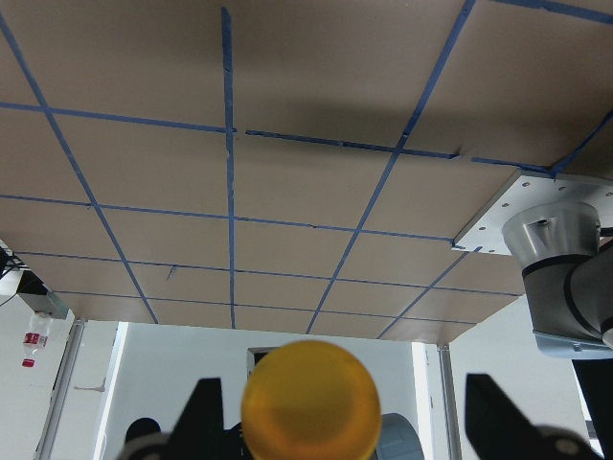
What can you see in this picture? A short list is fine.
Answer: Tabletop with blue grid lines, robot arm, small bottle, round orange object, dark gripper parts
Which has more distance from the camera: the surface at x=407, y=233 or the spot at x=312, y=402?
Answer: the surface at x=407, y=233
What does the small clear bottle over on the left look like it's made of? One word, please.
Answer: Plastic
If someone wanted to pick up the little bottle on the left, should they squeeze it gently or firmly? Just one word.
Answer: Gently
